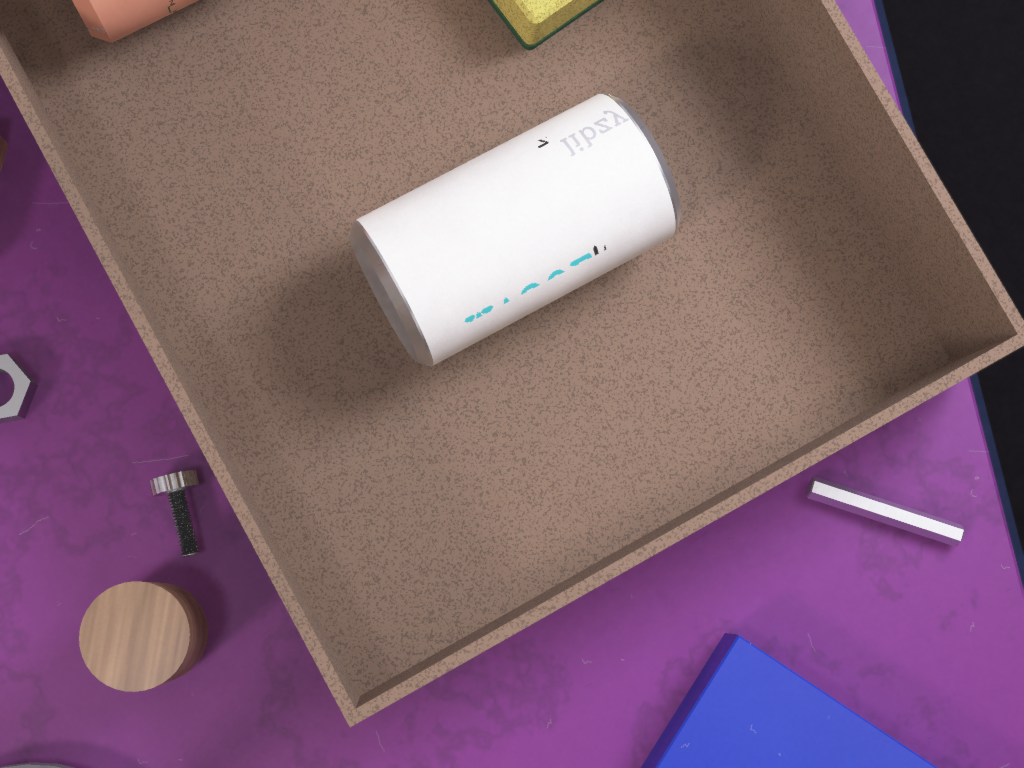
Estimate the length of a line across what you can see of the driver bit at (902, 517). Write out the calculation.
Real span ~ 6.9 cm
Opposite edges: (807, 486), (962, 537)
Apparent span = sqrt((962 - 807)**2 + (537 - 486)**2) = 163 px
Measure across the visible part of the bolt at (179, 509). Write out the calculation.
Real span ~ 3.4 cm
Opposite edges: (171, 474), (191, 555)
Apparent span = sqrt((191 - 171)**2 + (555 - 474)**2) = 83 px
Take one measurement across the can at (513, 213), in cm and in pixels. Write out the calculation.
Real span ~ 6.4 cm
Opposite edges: (482, 154), (557, 298)
Apparent span = sqrt((557 - 482)**2 + (298 - 154)**2) = 162 px
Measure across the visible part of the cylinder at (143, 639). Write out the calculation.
Real span ~ 4.0 cm
Opposite edges: (143, 582), (143, 690)
Apparent span = 690 - 582 = 108 px
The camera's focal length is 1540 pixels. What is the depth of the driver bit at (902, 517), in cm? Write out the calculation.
Distance from the camera = focal length * real span / apparent span = 1540 * 6.9 / 163 = 65.2 cm
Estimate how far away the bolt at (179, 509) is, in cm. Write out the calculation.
Distance from the camera = focal length * real span / apparent span = 1540 * 3.4 / 83 = 63.1 cm
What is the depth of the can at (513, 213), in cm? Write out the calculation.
Distance from the camera = focal length * real span / apparent span = 1540 * 6.4 / 162 = 60.8 cm
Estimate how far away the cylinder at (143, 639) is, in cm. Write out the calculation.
Distance from the camera = focal length * real span / apparent span = 1540 * 4.0 / 108 = 57.0 cm
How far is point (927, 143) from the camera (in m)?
1.342
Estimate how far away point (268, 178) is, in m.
0.656
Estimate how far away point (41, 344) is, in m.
0.643
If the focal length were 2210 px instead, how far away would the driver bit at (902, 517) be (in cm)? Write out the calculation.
Distance from the camera = focal length * real span / apparent span = 2210 * 6.9 / 163 = 93.6 cm
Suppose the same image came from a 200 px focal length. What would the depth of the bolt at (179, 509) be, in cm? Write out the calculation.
Distance from the camera = focal length * real span / apparent span = 200 * 3.4 / 83 = 8.2 cm
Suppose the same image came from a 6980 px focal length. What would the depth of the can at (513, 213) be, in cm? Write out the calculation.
Distance from the camera = focal length * real span / apparent span = 6980 * 6.4 / 162 = 275.8 cm
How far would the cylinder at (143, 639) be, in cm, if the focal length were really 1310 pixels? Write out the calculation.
Distance from the camera = focal length * real span / apparent span = 1310 * 4.0 / 108 = 48.5 cm
